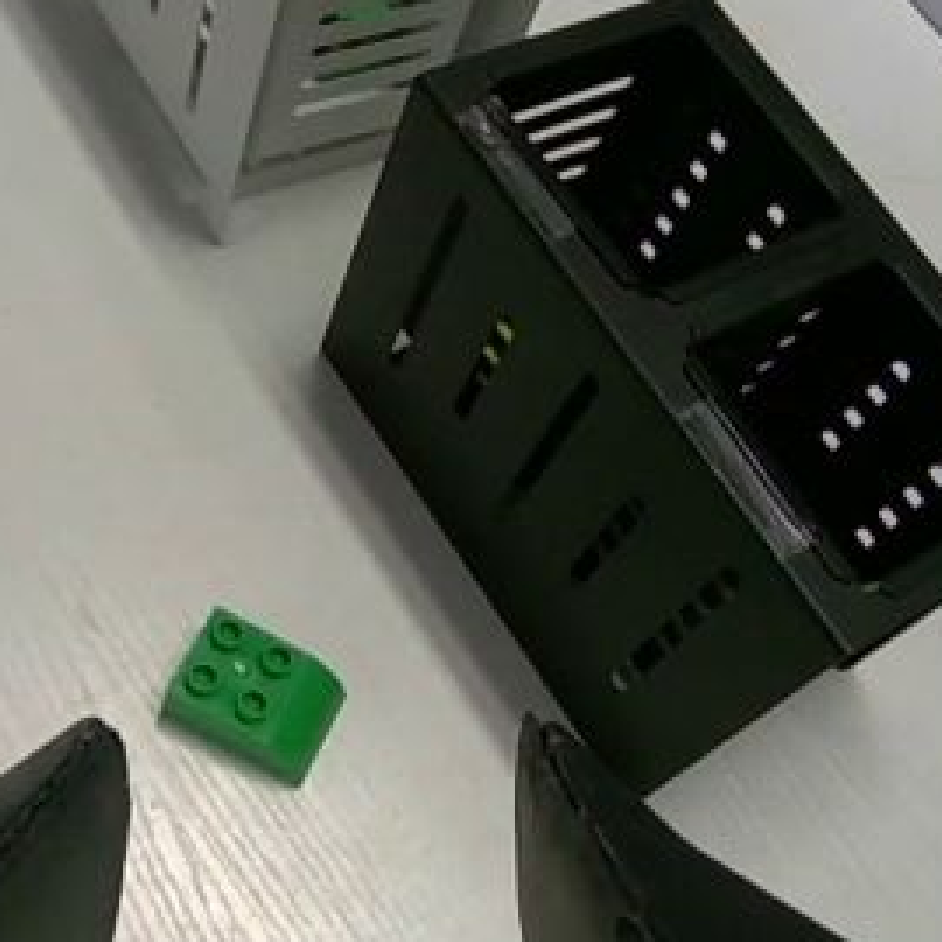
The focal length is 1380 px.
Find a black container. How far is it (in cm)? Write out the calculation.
Position in the image: (712, 432)
Opposite edges: (470, 58), (870, 646)
Size in the image = √((870 - 470)² + (646 - 58)²) = 711 px
Real size ≈ 18.7 cm
Depth = focal length × real size / size in the image = 1380 × 18.7 / 711 = 36.3 cm
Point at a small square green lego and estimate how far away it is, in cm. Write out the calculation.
Position in the image: (246, 688)
Opposite edges: (183, 658), (326, 732)
Size in the image = √((326 - 183)² + (732 - 658)²) = 161 px
Real size ≈ 4.7 cm
Depth = focal length × real size / size in the image = 1380 × 4.7 / 161 = 40.3 cm
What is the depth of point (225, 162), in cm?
45.6
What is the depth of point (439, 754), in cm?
42.5
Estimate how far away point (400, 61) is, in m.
0.464
